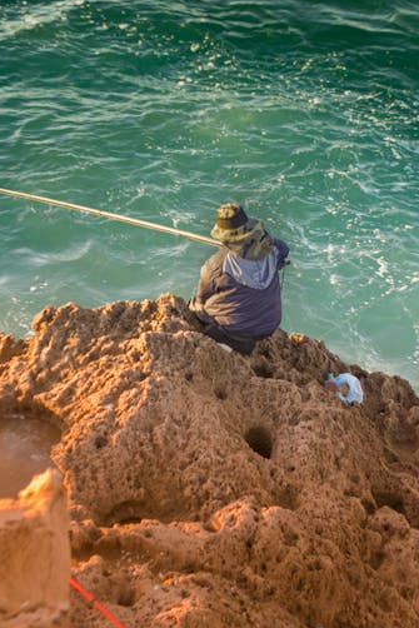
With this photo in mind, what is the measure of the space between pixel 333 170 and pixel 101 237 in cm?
320

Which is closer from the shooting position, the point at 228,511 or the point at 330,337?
the point at 228,511

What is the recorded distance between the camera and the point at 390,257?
9776mm

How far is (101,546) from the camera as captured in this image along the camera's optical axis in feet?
14.5

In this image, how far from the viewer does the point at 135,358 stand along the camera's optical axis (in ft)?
18.0

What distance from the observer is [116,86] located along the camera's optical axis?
37.7 feet

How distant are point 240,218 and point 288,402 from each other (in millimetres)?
1362

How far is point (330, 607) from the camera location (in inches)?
173

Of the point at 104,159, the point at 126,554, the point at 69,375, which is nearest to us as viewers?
the point at 126,554

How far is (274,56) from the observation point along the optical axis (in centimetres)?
1210

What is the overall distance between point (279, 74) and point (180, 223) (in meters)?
3.40

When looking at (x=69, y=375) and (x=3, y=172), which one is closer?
(x=69, y=375)

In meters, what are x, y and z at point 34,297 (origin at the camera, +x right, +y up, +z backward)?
(-1.92, 0.19, -8.97)

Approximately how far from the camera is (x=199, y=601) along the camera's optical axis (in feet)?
13.0

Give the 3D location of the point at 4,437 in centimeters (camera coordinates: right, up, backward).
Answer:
(-132, -79, -533)

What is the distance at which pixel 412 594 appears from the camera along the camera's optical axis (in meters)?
4.56

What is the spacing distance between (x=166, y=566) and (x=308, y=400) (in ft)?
5.54

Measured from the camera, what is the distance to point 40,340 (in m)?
5.88

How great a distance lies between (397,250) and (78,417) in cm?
574

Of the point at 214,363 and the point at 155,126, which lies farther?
the point at 155,126

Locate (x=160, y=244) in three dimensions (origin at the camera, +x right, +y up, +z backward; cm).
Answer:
(-59, 85, -989)

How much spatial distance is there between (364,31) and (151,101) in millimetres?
3823

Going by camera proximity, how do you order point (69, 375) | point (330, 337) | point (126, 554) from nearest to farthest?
point (126, 554), point (69, 375), point (330, 337)
